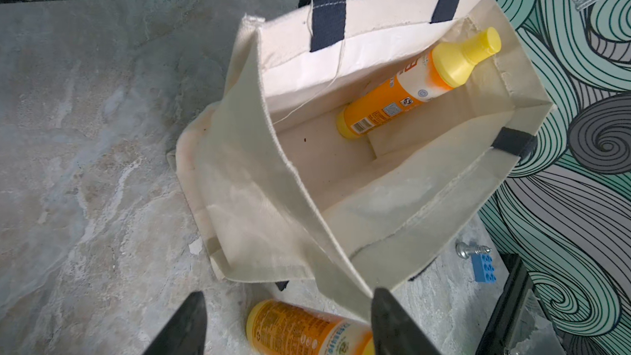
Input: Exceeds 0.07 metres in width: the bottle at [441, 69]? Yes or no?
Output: no
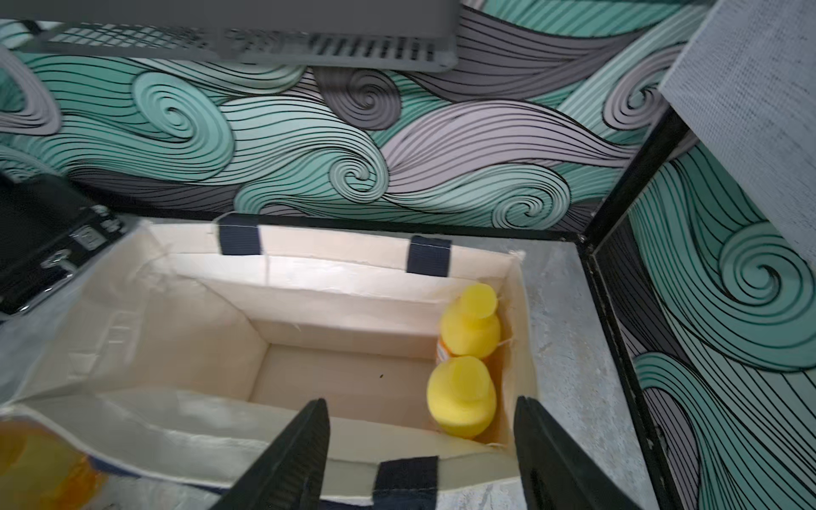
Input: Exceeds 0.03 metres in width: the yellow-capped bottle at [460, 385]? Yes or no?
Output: yes
